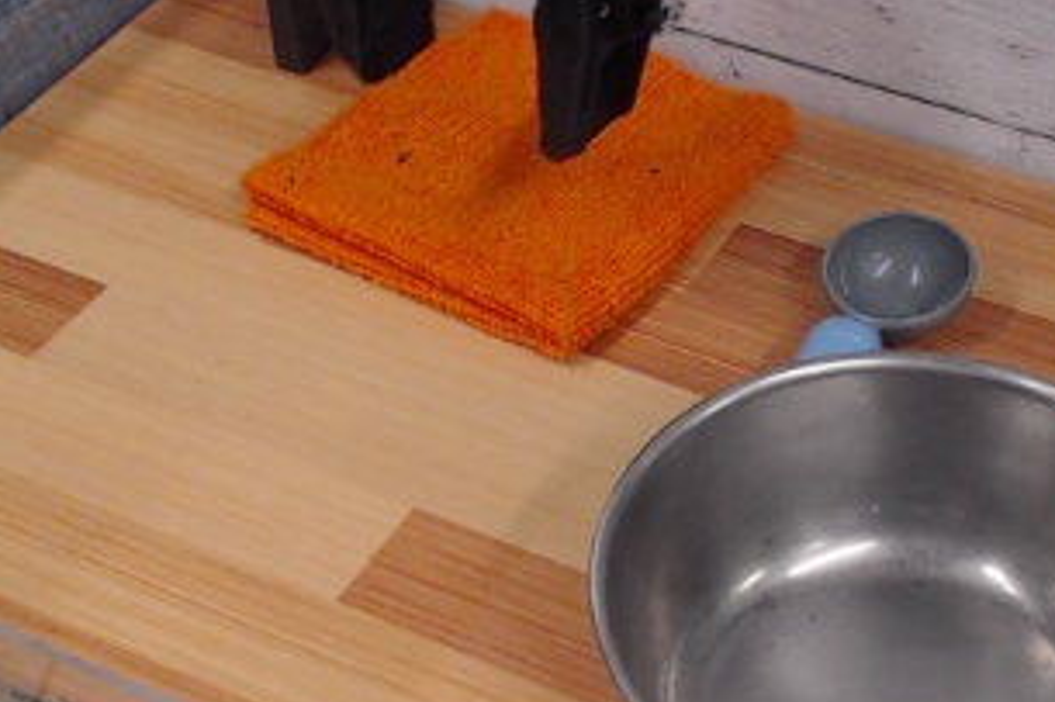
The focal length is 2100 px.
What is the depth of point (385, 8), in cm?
48.6
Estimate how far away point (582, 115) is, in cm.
46.1
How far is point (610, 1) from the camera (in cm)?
44.1
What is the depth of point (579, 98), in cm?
45.6
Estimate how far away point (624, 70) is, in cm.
47.6
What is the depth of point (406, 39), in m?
0.499
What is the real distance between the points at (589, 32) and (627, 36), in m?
0.029
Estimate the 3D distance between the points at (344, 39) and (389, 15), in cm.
1.2
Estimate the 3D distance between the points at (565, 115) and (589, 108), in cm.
0.6
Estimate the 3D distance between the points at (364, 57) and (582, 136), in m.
0.060
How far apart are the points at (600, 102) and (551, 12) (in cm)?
3.6
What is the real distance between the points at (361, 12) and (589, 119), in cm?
6.2
